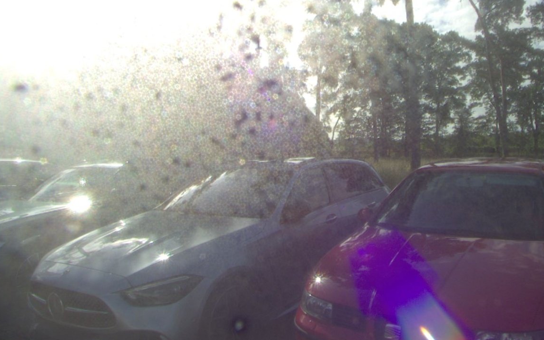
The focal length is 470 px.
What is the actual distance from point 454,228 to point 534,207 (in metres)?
1.08

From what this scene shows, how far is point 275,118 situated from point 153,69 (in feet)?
12.5

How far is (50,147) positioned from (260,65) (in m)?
53.6

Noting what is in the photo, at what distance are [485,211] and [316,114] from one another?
156 ft

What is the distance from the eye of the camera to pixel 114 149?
215ft

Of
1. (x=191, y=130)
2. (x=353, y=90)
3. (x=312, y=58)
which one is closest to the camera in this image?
(x=312, y=58)

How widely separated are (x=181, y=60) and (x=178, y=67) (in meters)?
2.30

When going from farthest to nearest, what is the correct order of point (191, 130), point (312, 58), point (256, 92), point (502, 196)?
point (191, 130), point (256, 92), point (312, 58), point (502, 196)

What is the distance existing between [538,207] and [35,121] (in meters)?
60.6

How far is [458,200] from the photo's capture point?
4.45 metres

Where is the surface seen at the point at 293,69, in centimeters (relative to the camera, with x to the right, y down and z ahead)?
(70, -302, 1447)

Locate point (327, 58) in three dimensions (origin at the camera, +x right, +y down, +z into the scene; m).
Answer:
(1.51, -2.90, 12.49)

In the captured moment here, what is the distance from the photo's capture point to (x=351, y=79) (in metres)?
53.0

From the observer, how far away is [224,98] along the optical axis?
11050mm

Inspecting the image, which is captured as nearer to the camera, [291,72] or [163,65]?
[163,65]

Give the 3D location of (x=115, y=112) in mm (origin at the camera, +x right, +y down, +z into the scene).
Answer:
(-11620, -4183, 35989)

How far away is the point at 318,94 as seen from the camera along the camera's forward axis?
5232 cm

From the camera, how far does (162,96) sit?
25484mm

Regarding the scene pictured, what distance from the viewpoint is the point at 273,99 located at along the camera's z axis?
13.7m

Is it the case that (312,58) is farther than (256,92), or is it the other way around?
(256,92)

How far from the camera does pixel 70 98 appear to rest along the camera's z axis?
31186 mm

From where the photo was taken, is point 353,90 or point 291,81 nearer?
point 291,81

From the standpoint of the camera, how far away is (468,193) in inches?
176
